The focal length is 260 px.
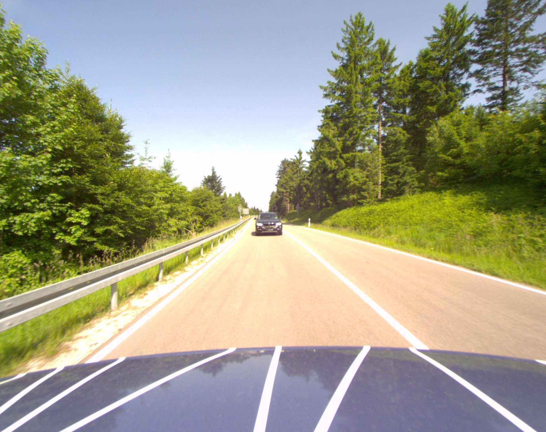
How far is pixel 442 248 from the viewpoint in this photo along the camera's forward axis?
37.6 ft

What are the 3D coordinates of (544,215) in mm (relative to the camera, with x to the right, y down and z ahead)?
(9926, -20, 9252)

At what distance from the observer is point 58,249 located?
1052cm

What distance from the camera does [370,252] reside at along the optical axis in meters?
11.1

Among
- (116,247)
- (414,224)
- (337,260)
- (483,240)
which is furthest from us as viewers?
(414,224)

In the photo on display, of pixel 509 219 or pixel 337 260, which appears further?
pixel 509 219

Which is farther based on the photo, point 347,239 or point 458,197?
point 458,197

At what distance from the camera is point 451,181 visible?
22.3 meters

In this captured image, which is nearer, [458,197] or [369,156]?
[458,197]

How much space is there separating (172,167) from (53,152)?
22.5 metres

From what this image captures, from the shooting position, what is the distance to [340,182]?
32.3 meters

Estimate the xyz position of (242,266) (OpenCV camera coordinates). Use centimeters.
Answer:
(-100, 165, 859)

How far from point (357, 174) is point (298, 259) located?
24445 millimetres

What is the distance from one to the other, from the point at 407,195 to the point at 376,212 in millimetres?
3965

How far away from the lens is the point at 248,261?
31.0ft

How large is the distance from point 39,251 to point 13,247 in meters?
0.93

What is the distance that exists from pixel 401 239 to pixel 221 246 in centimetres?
988

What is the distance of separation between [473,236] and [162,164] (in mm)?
29909

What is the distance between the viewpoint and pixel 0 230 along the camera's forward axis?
320 inches

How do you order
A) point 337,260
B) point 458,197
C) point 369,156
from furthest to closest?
point 369,156 > point 458,197 > point 337,260

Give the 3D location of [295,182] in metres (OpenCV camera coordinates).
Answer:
(6.30, -8.99, 70.87)

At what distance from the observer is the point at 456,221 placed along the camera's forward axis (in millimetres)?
12775

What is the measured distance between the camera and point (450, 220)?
13396 millimetres
